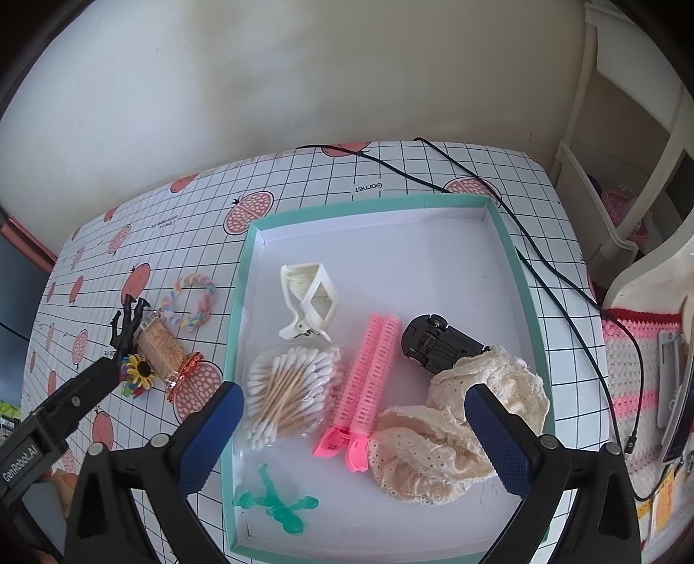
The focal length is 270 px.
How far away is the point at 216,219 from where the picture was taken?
11.82 inches

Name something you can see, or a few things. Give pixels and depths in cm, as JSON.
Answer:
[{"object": "shallow teal-rimmed white tray", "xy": [522, 298], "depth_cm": 17.7}, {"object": "black toy car", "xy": [438, 343], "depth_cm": 16.9}]

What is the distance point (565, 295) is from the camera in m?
0.19

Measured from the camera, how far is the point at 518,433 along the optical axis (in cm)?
6.6

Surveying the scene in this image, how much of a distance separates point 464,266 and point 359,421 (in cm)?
15.3

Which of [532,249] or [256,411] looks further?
[532,249]

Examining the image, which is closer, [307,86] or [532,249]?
[532,249]

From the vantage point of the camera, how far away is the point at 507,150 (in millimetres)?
278

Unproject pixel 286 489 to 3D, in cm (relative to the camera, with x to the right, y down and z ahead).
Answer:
(-4.9, 13.8, 16.4)

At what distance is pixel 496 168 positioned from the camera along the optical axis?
26.4 centimetres

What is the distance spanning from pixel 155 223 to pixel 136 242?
1.95 inches

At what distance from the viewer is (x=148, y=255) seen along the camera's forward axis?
1.004 ft

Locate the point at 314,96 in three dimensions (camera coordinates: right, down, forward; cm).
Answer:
(-5.7, -32.1, 31.2)

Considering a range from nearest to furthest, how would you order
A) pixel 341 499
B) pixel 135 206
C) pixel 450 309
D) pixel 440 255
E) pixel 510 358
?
pixel 510 358, pixel 341 499, pixel 450 309, pixel 440 255, pixel 135 206

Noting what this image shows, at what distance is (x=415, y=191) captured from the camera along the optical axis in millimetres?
263

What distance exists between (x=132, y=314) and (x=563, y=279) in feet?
1.63

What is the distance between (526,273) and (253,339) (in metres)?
0.25

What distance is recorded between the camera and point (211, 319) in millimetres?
238
